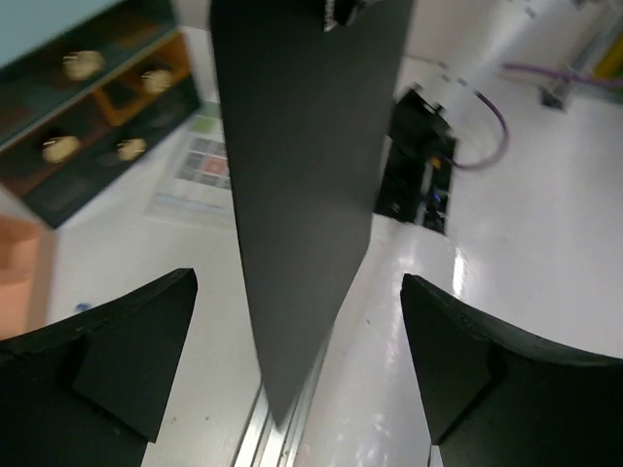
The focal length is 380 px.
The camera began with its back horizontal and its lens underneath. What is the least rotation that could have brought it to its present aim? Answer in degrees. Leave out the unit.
30
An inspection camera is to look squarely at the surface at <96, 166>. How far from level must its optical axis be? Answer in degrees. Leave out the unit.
0
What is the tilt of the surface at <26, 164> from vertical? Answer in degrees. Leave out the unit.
0
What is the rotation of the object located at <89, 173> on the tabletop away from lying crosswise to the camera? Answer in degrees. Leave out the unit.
55
